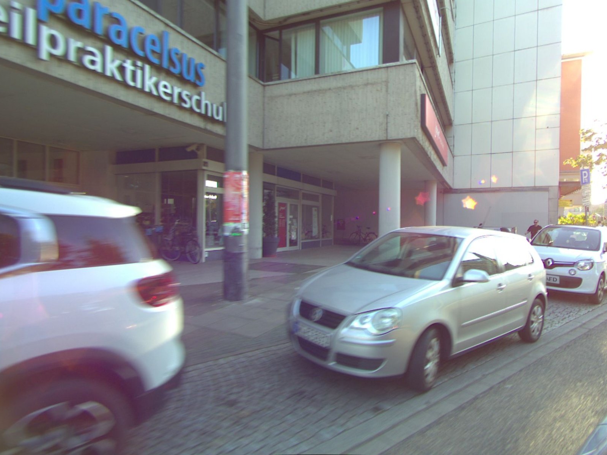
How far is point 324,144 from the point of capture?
11326 mm

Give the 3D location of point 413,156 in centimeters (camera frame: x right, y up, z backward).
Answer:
(390, 240, -1309)

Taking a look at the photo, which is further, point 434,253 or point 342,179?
point 342,179

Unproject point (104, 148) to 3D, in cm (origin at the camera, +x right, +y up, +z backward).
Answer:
(-646, 249, -1258)

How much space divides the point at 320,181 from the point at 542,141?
13.0m

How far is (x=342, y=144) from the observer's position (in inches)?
446

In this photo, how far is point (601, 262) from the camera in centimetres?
720

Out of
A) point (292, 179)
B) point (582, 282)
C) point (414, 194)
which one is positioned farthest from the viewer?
point (414, 194)

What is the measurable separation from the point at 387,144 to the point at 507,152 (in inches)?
590

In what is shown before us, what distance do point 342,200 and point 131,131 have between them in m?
18.8

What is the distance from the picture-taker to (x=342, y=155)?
1317 cm

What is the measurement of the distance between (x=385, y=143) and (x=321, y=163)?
15.5 feet

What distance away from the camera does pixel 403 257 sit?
524 centimetres

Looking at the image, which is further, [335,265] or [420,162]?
[420,162]

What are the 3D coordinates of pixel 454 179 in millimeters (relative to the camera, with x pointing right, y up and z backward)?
(9439, 2874, -23076)

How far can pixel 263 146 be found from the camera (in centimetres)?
1187

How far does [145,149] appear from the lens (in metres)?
12.4

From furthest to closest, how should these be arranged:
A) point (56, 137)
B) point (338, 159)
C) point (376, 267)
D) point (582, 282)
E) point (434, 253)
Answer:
1. point (338, 159)
2. point (56, 137)
3. point (582, 282)
4. point (434, 253)
5. point (376, 267)

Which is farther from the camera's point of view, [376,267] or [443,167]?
[443,167]

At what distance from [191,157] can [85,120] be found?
3093 mm

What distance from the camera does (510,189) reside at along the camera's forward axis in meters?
21.5

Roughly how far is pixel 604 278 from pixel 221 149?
413 inches

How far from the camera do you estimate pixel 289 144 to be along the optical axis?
37.7 feet
